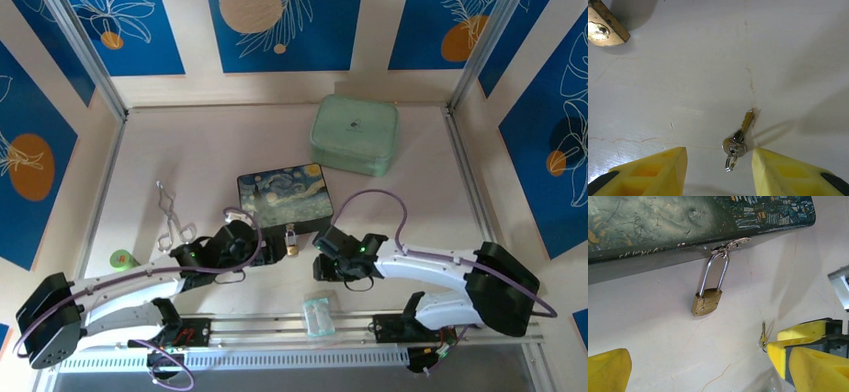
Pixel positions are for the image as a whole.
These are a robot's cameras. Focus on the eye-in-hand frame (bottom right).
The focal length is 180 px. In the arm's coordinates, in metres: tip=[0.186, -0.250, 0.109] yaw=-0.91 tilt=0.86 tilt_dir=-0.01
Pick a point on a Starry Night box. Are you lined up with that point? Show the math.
Starry Night box: at (651, 212)
Going straight down, the gripper lands at: (652, 340)
Gap right in the picture: about -0.033 m
Gap up in the picture: about 0.072 m
Picture right, in the arm's axes = (cos(yaw), sin(yaw)) = (cos(-0.91), sin(-0.91)) = (0.614, -0.790)
Picture up, in the arm's axes = (-sin(yaw), cos(yaw)) = (0.790, 0.614)
Move = gap right * picture right + gap up * picture up = -0.033 * (0.614, -0.790) + 0.072 * (0.790, 0.614) = (0.037, 0.070) m
New position = tip + move = (0.186, -0.250) + (0.037, 0.070) = (0.223, -0.180) m
Length of the move = sqrt(0.037^2 + 0.070^2) = 0.079 m
Lined up (within 0.02 m)? 0.079 >= 0.02, so no
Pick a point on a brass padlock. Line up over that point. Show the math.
Brass padlock: at (706, 303)
Going straight down, the gripper lands at: (652, 340)
Gap right in the picture: about 0.045 m
Gap up in the picture: about 0.036 m
Picture right, in the arm's axes = (cos(yaw), sin(yaw)) = (cos(-0.91), sin(-0.91)) = (0.614, -0.790)
Picture up, in the arm's axes = (-sin(yaw), cos(yaw)) = (0.790, 0.614)
Move = gap right * picture right + gap up * picture up = 0.045 * (0.614, -0.790) + 0.036 * (0.790, 0.614) = (0.056, -0.013) m
New position = tip + move = (0.186, -0.250) + (0.056, -0.013) = (0.242, -0.263) m
Length of the move = sqrt(0.056^2 + (-0.013)^2) = 0.057 m
Lined up already (within 0.02 m)? 0.057 >= 0.02, so no
